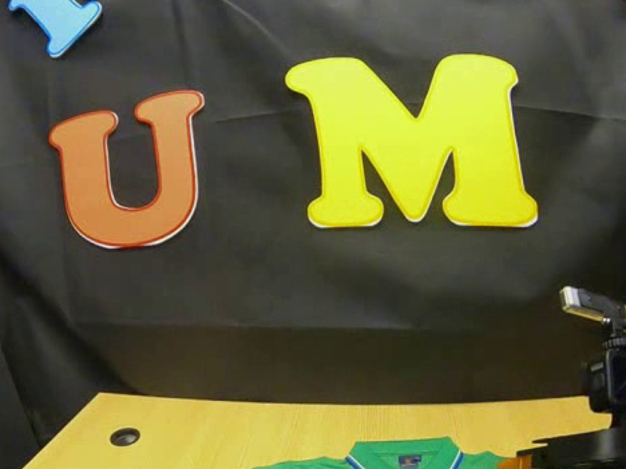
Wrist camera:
depth of the surface at x=331, y=330 - 636 millimetres.
Distance (the surface at x=12, y=333, the surface at x=257, y=189) - 602 millimetres.
spatial distance the surface at x=175, y=174 to the surface at x=543, y=388 - 739 millimetres.
